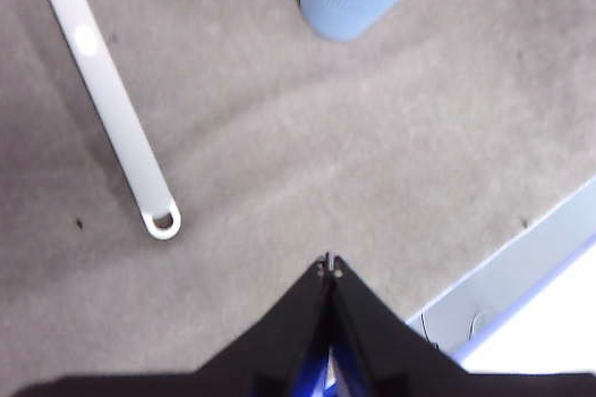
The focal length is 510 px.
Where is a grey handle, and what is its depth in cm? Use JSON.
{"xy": [75, 16], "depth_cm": 30.7}
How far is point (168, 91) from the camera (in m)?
0.336
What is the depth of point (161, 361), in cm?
28.1
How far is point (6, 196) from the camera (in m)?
0.278
